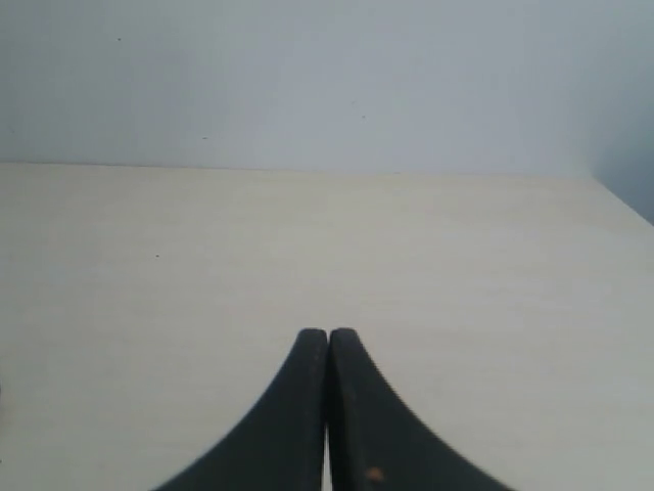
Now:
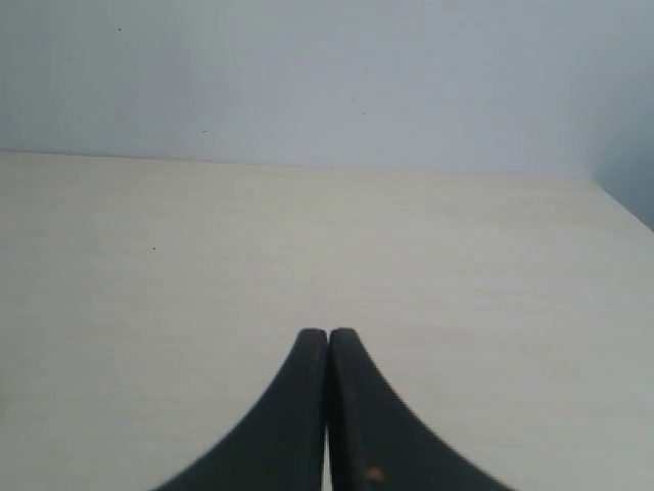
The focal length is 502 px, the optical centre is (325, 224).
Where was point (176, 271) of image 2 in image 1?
[177, 277]
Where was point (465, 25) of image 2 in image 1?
[461, 26]
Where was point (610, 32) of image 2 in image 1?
[607, 30]
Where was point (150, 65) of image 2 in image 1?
[150, 74]
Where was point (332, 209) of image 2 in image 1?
[333, 212]
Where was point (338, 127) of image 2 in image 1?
[338, 131]
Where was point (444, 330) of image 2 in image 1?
[445, 331]
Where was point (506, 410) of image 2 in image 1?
[508, 409]
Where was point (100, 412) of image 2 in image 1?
[103, 417]
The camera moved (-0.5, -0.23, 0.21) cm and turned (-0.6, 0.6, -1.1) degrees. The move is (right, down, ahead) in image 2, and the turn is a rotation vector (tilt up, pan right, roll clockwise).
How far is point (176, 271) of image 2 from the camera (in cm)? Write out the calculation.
In image 1: (177, 277)
Lens distortion: small
Corrected for the turn = (177, 277) rotated by (0.6, -0.6, 1.1) degrees = (170, 269)
Shift in x = 170 − 176 = -6 px, too small to triangulate
Depth ≈ 45.3 cm
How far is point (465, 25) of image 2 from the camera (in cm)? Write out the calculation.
In image 1: (461, 26)
Lens distortion: small
Corrected for the turn = (461, 26) rotated by (0.6, -0.6, 1.1) degrees = (460, 23)
Shift in x = 460 − 465 = -5 px, too small to triangulate
Depth ≈ 56.8 cm
